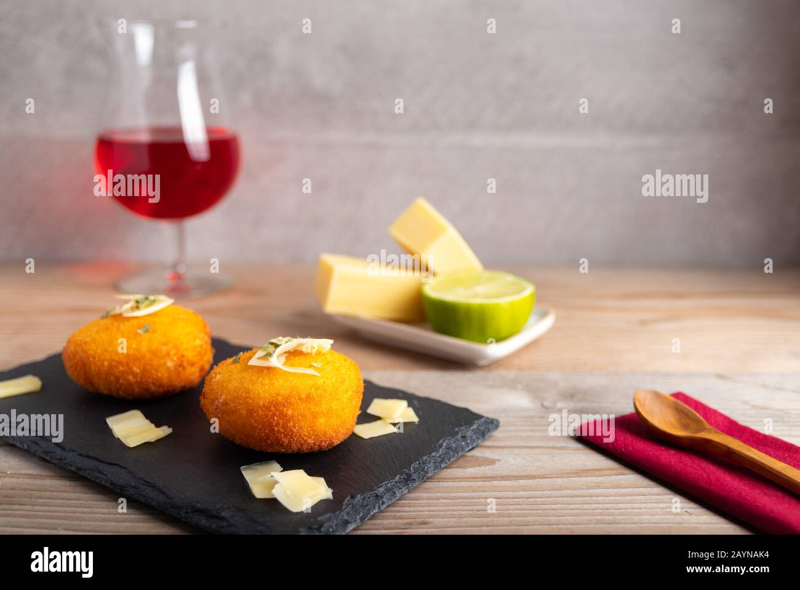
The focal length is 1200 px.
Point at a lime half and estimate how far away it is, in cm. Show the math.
Position in the image: (479, 305)
Opposite edges: (423, 303), (533, 305)
Apparent size = √((533 − 423)² + (305 − 303)²) = 110 px
Real size ≈ 5.1 cm
Depth = focal length × real size ÷ apparent size = 1200 × 5.1 ÷ 110 = 55.6 cm
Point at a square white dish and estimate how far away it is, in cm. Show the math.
Position in the image: (448, 343)
Opposite edges: (331, 316), (549, 329)
Apparent size = √((549 − 331)² + (329 − 316)²) = 218 px
Real size ≈ 10.1 cm
Depth = focal length × real size ÷ apparent size = 1200 × 10.1 ÷ 218 = 55.6 cm
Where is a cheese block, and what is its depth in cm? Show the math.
Position in the image: (367, 289)
Opposite edges: (316, 278), (421, 302)
Apparent size = √((421 − 316)² + (302 − 278)²) = 108 px
Real size ≈ 5.2 cm
Depth = focal length × real size ÷ apparent size = 1200 × 5.2 ÷ 108 = 57.8 cm
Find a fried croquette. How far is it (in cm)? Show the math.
Position in the image: (285, 401)
Opposite edges: (200, 403), (360, 400)
Apparent size = √((360 − 200)² + (403 − 400)²) = 160 px
Real size ≈ 5.9 cm
Depth = focal length × real size ÷ apparent size = 1200 × 5.9 ÷ 160 = 44.2 cm
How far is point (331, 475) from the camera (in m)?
0.431
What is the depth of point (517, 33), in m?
0.696
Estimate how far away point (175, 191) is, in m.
0.629
